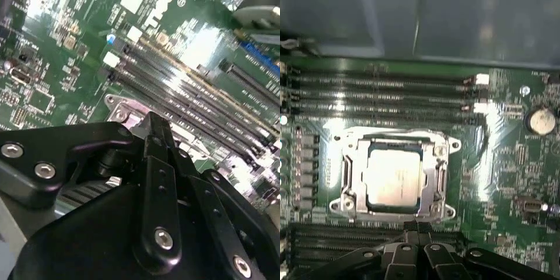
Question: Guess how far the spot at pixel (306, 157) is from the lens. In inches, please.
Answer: about 7.0 inches

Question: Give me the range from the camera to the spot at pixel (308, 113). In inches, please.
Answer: about 7.0 inches

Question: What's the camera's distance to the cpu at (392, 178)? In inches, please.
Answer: about 7.1 inches

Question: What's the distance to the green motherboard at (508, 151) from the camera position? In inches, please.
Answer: about 7.6 inches

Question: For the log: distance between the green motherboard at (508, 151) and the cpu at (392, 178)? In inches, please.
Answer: about 3.8 inches

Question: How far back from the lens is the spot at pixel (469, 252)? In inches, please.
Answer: about 4.3 inches

